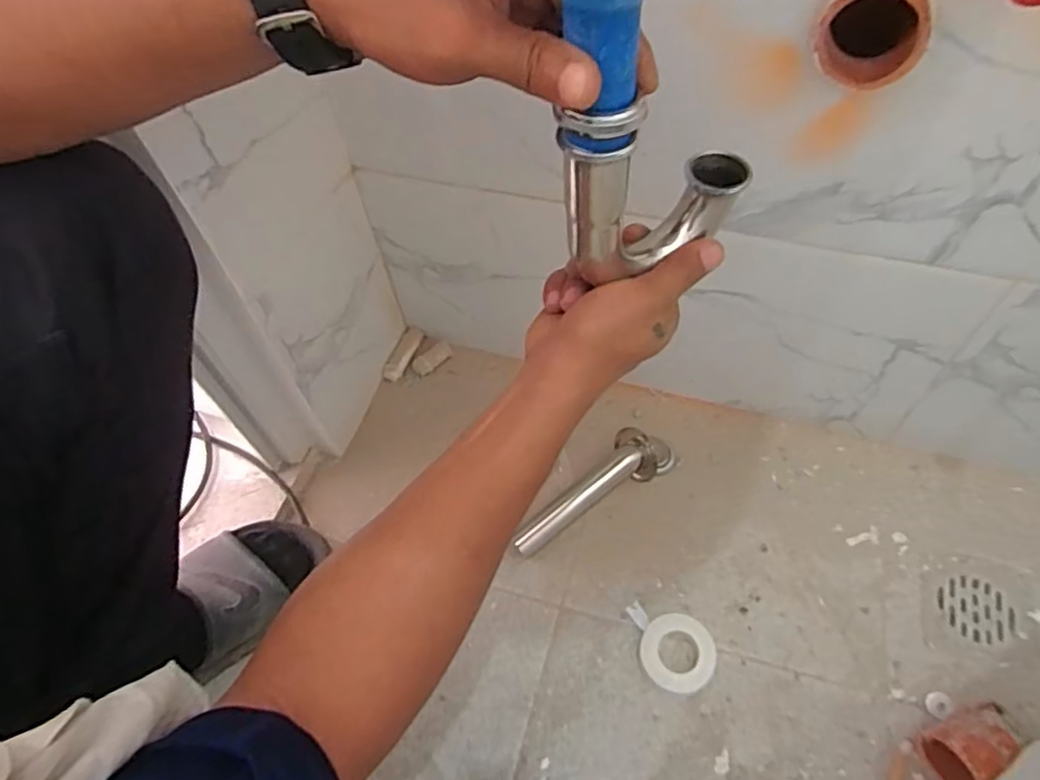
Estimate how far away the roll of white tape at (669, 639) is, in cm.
57.8
